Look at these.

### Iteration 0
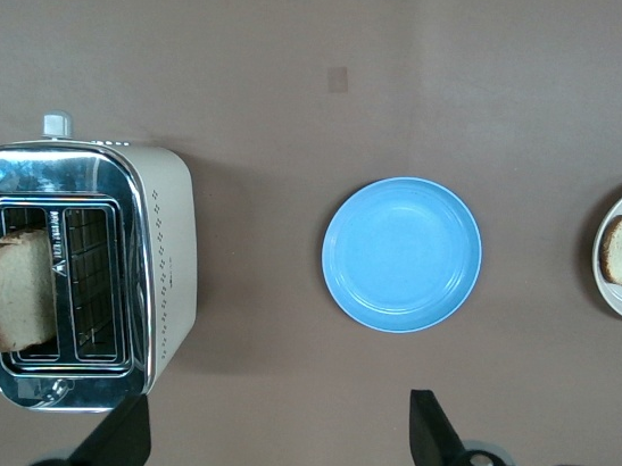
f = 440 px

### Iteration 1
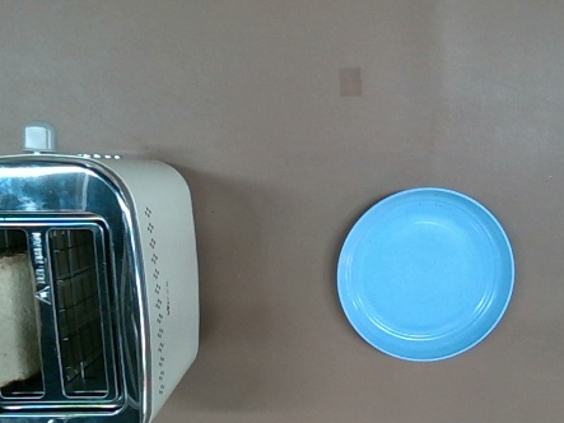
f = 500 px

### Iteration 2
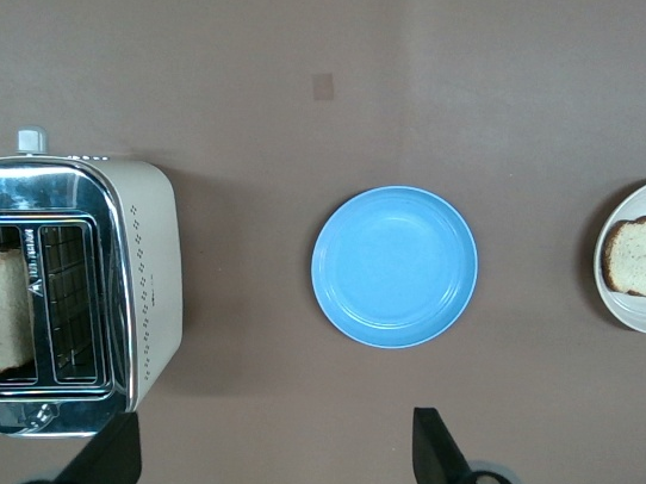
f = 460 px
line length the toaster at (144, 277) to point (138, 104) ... 22.8cm
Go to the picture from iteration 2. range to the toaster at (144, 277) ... 42.1cm
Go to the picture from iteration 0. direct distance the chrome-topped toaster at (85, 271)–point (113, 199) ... 8.6cm
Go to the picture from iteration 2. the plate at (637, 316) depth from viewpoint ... 58.4cm
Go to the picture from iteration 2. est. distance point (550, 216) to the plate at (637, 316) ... 16.9cm
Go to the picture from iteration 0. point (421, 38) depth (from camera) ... 52.2cm
